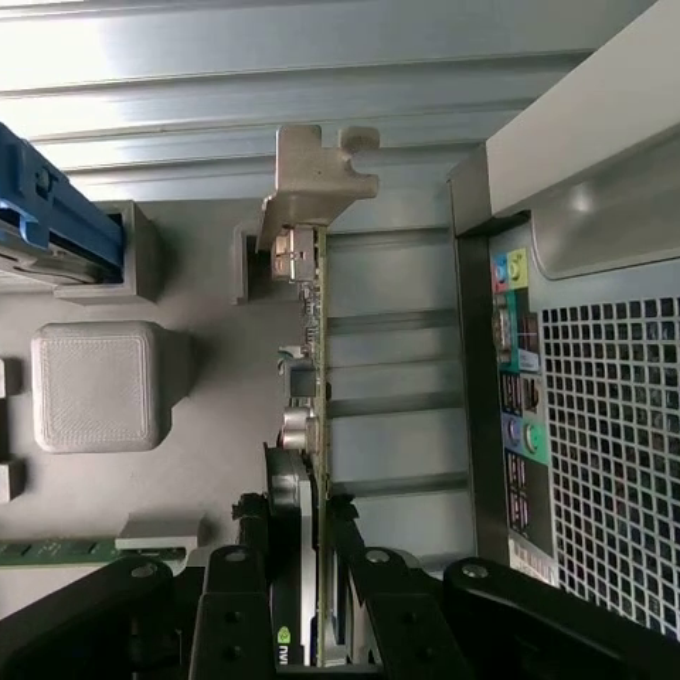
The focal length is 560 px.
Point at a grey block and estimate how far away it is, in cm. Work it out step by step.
Position in the image: (109, 381)
Edge pixels: (109, 322), (113, 451)
Apparent size = sqrt((113 - 109)^2 + (451 - 322)^2) = 129 px
True size: about 2.8 cm
Distance = focal length * true size / apparent size = 560 * 2.8 / 129 = 12.2 cm
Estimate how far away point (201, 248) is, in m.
0.262
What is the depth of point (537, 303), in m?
0.213
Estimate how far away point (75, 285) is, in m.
0.222
